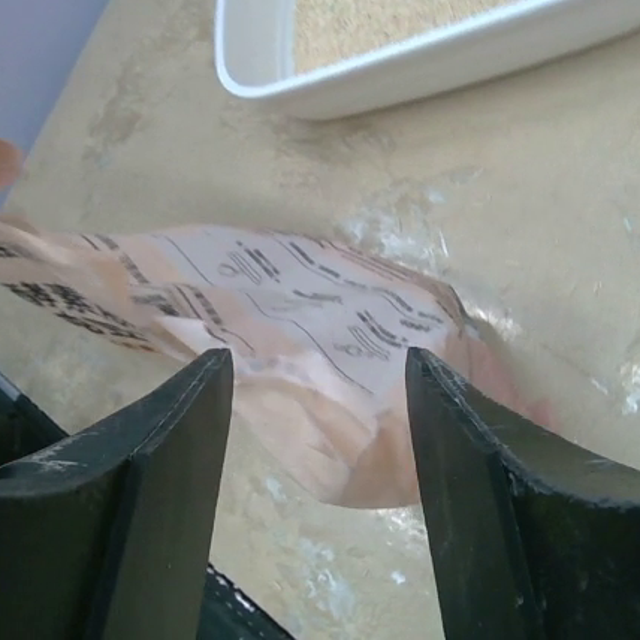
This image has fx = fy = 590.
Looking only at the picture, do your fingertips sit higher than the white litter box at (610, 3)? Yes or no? no
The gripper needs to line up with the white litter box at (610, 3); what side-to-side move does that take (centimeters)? right 16.9
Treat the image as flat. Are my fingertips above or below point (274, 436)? above
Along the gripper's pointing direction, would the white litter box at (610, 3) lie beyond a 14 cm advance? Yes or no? yes
